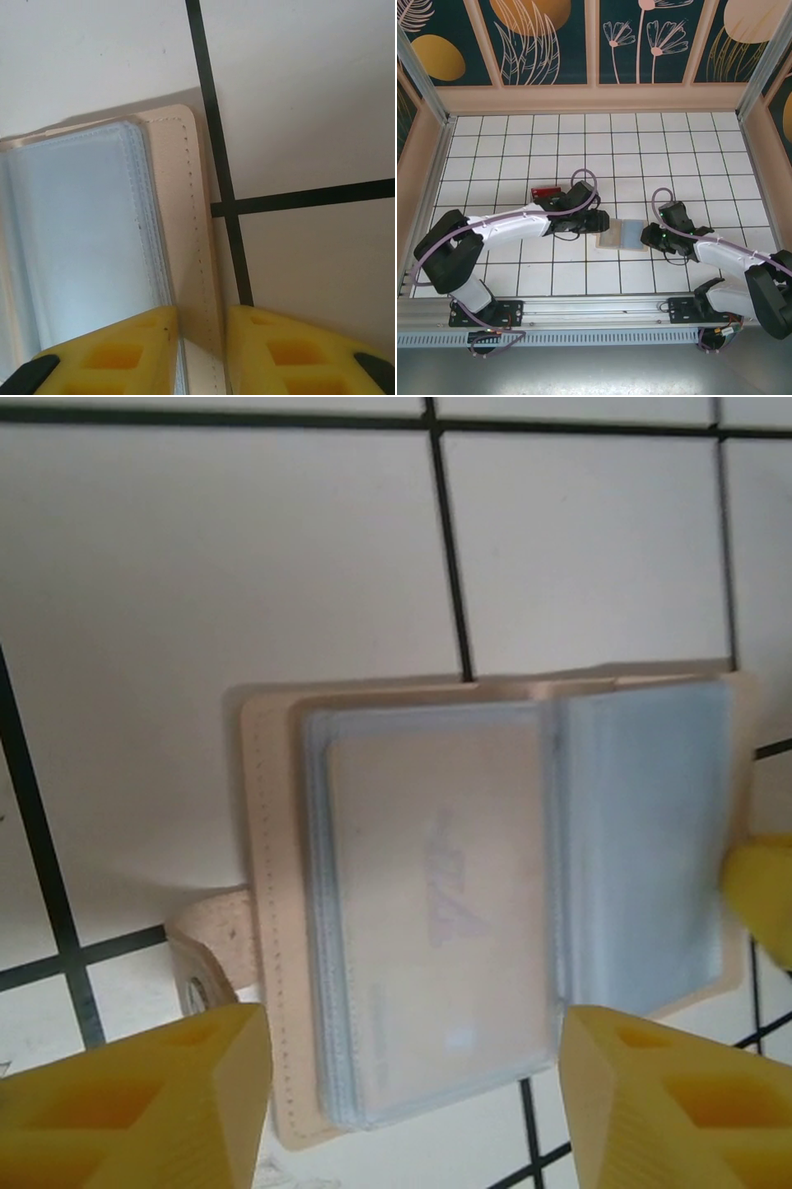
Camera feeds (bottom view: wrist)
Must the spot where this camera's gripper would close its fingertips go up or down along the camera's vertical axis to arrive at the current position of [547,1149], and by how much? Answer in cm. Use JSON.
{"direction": "down", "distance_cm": 6.9}

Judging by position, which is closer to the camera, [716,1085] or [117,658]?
[716,1085]

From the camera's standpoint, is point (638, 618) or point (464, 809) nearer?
point (464, 809)

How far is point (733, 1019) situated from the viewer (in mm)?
219

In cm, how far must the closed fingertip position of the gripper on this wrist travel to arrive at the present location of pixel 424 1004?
6.4

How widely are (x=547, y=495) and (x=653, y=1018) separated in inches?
6.02

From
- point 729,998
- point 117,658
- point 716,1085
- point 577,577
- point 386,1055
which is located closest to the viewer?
point 716,1085

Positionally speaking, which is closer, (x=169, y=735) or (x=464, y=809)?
(x=169, y=735)

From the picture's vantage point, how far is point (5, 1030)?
123 mm

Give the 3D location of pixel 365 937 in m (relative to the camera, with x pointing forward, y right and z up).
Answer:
(0.147, -0.007, -0.032)

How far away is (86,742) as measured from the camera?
12.5 centimetres

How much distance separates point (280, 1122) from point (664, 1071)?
10.6 centimetres

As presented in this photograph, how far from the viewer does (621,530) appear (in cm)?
17.9

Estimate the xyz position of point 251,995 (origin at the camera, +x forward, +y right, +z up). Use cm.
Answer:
(14.1, -3.1, -4.4)

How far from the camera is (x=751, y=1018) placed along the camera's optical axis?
0.734 ft

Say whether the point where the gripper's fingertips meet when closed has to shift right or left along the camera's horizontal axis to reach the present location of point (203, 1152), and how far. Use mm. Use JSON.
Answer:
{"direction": "left", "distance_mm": 23}

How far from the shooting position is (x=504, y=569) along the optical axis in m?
0.163

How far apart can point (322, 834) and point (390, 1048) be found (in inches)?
2.15

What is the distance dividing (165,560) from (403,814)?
71 mm

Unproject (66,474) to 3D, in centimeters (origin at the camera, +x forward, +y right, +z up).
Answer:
(12.0, -6.0, 5.8)

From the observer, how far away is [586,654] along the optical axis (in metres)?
0.177

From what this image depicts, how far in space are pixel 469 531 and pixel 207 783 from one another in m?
0.087

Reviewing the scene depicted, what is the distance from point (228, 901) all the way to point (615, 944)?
0.109 metres

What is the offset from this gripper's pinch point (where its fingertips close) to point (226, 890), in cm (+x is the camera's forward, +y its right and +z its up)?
(4.5, -3.9, 1.4)

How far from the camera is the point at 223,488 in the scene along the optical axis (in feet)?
0.433

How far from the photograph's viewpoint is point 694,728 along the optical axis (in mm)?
190

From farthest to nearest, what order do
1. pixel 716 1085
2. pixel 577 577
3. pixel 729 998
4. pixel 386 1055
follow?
pixel 729 998, pixel 577 577, pixel 386 1055, pixel 716 1085
